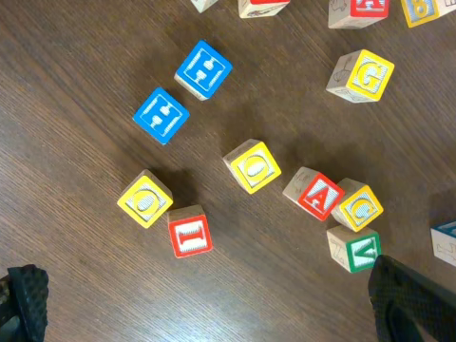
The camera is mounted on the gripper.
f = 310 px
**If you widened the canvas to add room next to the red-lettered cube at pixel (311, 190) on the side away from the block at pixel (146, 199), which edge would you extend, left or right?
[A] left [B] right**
B

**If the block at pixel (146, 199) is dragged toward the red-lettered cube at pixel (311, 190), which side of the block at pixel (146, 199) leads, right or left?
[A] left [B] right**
B

